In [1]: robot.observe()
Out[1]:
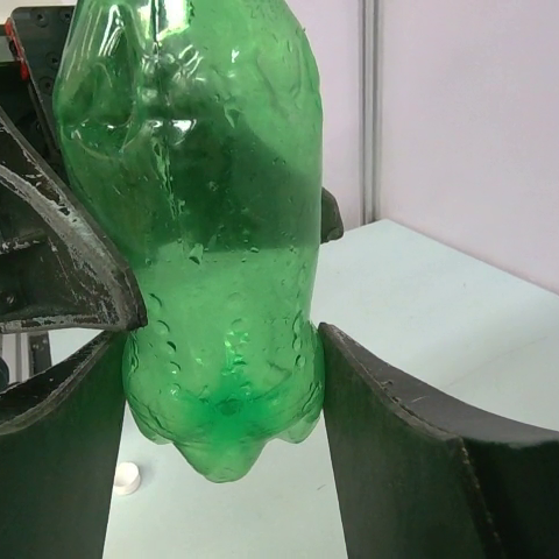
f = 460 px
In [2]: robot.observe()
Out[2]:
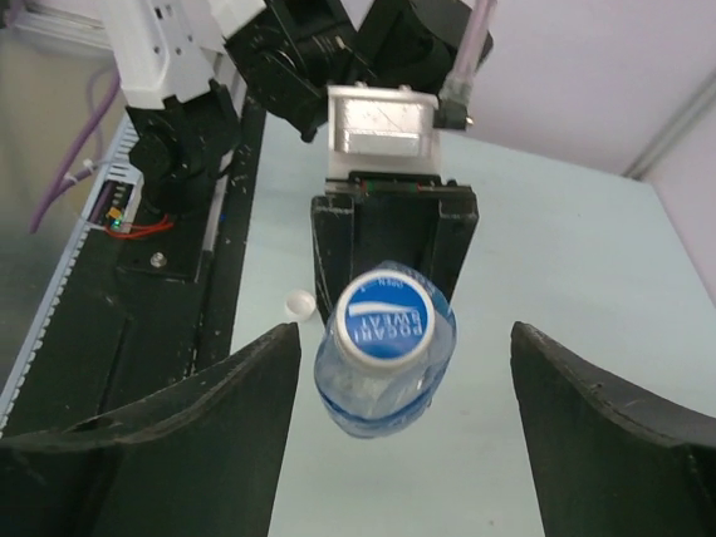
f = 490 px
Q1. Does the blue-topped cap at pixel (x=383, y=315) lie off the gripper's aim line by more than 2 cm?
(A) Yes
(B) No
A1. B

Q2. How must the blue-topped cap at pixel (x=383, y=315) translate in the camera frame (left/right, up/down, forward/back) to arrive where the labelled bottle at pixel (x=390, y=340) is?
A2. 0.2 cm right, 0.7 cm down, 0.0 cm back.

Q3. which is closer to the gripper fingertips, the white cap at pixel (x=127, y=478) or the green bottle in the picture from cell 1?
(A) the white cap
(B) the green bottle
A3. B

